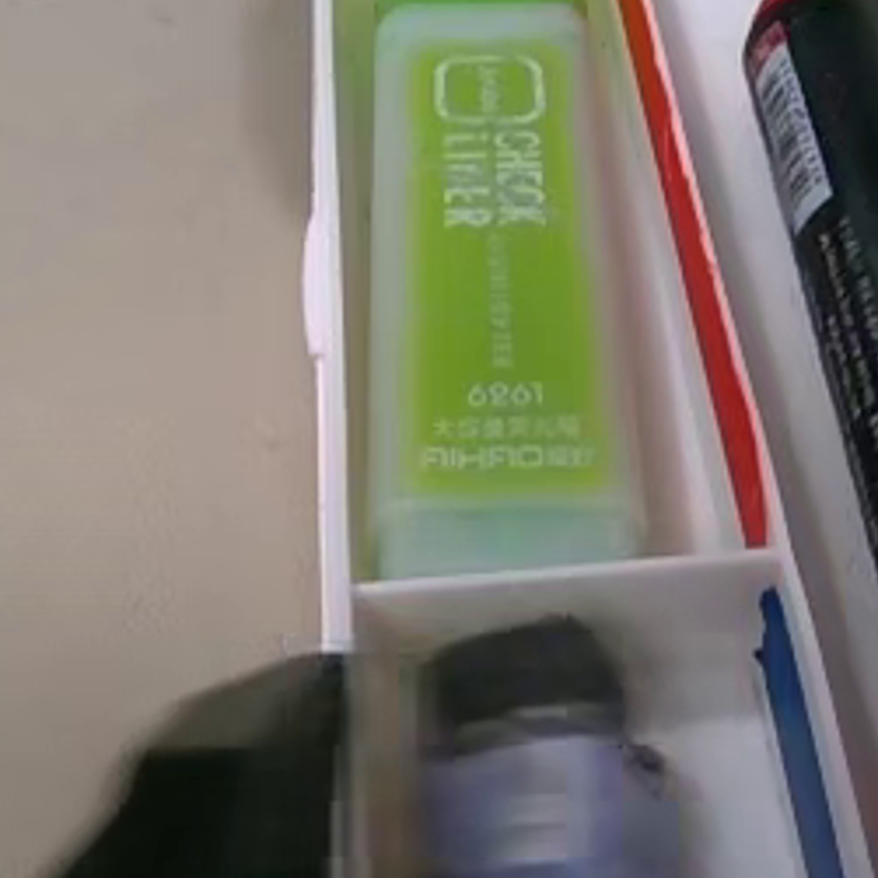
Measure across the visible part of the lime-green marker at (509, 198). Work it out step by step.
Actual span ≈ 2.4 cm
Edges: (374, 213), (597, 189)
Apparent span = √((597 − 374)² + (213 − 189)²) = 224 px
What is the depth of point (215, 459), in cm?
15.6
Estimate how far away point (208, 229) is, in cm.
17.4
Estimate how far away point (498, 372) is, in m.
0.135
